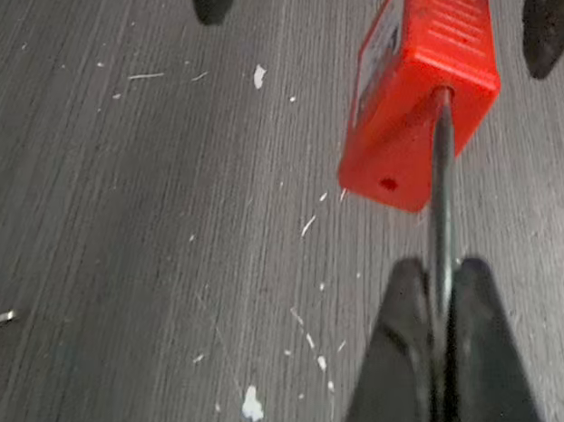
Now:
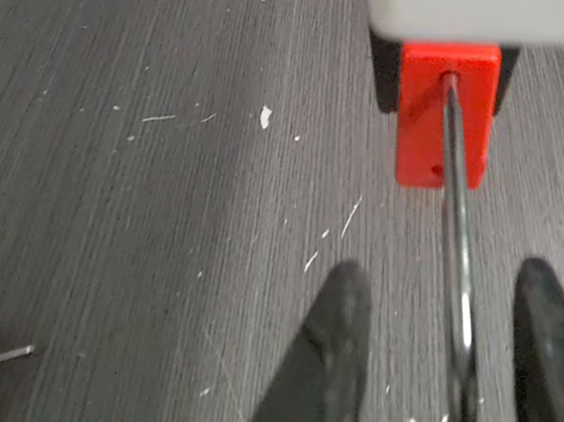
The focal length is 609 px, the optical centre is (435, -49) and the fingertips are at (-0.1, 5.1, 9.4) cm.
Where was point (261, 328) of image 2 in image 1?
[257, 292]
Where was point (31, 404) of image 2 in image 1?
[13, 371]
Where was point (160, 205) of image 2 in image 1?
[149, 165]
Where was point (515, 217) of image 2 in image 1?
[518, 182]
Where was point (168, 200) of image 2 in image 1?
[157, 161]
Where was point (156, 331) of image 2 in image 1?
[146, 296]
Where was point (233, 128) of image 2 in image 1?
[225, 87]
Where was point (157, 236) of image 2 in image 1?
[145, 198]
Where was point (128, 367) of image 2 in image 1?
[116, 333]
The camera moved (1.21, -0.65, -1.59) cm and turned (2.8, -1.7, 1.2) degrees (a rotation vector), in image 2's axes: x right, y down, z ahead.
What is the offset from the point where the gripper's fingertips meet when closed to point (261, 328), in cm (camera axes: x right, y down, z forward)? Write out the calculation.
Match in image 1: (257, 292)
Lens distortion: small
Corrected for the turn = (257, 292) rotated by (-2.8, 1.7, -1.2) degrees = (279, 333)
Shift in x = 279 − 261 = 18 px
Pixels from centre = 279 − 435 = -156 px
Depth = (focal length × move right − pixels from centre × move ahead) / shift = (609 × 1.21 − (-156) × (-1.59)) / 18 = (736.89 − 248.04) / 18 = 488.85 / 18 = 27.2 cm
Right of the camera ≈ -7.8 cm
Down from the camera ≈ 15.8 cm
Offset = (right, down, depth) − fingertips = (-7.8, 15.8, 27.2) − (-0.1, 5.1, 9.4) = (-7.7, 10.7, 17.8) cm
Between the fingers? no
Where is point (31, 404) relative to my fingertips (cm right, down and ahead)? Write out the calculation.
Match in image 1: (13, 371)
Lens distortion: small, but non-square pixels can throw off triangulation
Depth ≈ 24.6 cm
Right of the camera ≈ -16.4 cm
Down from the camera ≈ 17.2 cm
Offset = (right, down, depth) − fingertips = (-16.4, 17.2, 24.6) − (-0.1, 5.1, 9.4) = (-16.3, 12.1, 15.2) cm
Between the fingers? no
